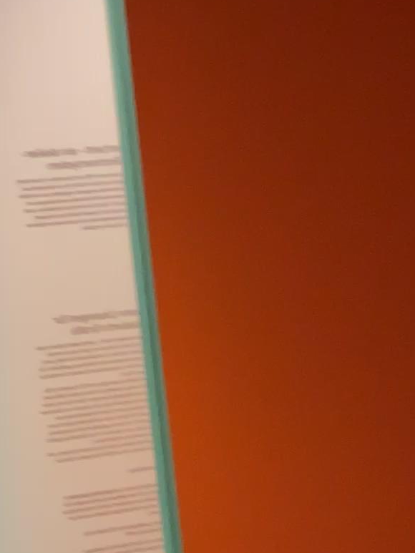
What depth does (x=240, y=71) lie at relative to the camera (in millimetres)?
1169

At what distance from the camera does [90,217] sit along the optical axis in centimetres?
70

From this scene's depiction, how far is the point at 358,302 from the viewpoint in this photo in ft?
3.96

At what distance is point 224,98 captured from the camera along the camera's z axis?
1.16 m

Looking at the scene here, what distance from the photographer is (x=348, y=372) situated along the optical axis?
3.92ft

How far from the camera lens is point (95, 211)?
700 millimetres

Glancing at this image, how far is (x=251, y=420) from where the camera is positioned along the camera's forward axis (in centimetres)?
115

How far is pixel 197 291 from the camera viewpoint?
3.72ft

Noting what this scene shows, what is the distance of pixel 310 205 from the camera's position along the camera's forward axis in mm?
1190
